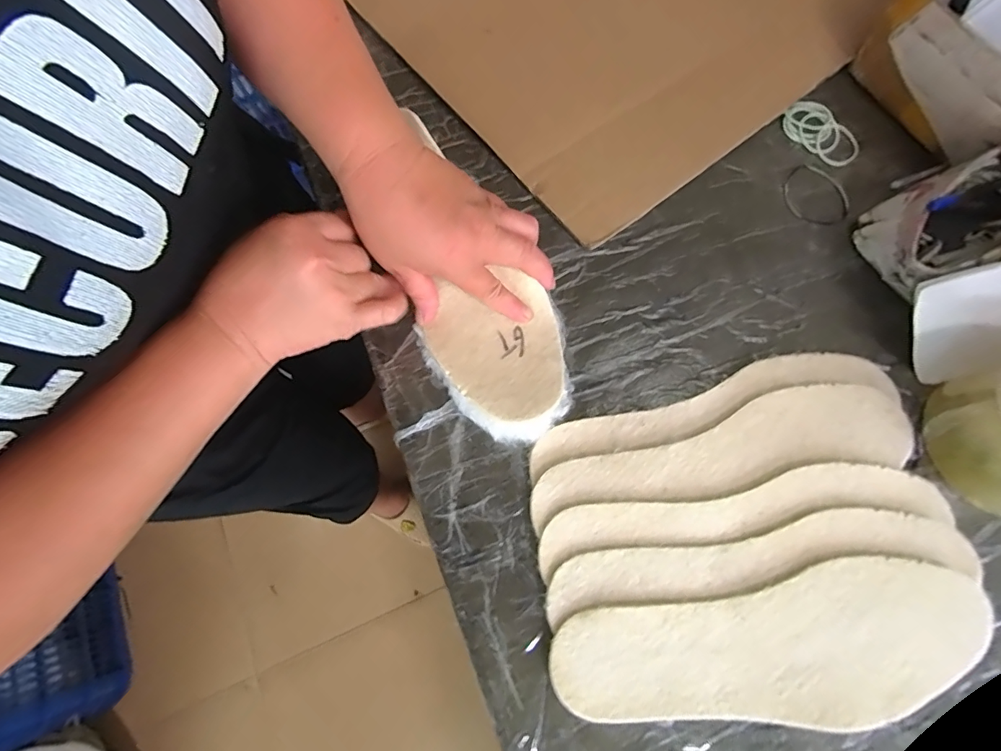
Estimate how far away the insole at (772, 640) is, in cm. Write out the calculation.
Endpoints: (550, 677), (994, 629)
True size ≈ 27.6 cm
Size in the image = √((994 - 550)² + (677 - 629)²) = 447 px
Focal length ≈ 480 px
Depth = focal length · true size / size in the image = 480 · 27.6 / 447 = 29.6 cm
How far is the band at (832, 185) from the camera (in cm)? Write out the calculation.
Endpoints: (782, 196), (848, 196)
True size ≈ 6.0 cm
Size in the image = 848 - 782 = 66 px
Depth = focal length · true size / size in the image = 480 · 6.0 / 66 = 43.6 cm
